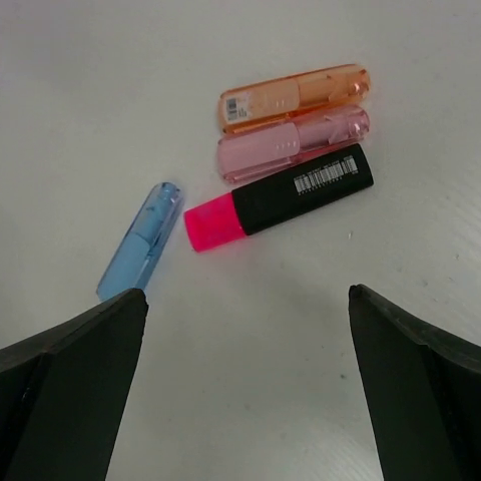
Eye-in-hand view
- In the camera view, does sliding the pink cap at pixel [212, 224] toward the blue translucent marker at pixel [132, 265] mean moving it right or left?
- left
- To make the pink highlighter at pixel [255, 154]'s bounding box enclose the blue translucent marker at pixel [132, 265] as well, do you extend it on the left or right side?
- left
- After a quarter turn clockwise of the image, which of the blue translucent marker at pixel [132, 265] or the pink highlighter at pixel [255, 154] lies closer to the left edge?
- the blue translucent marker
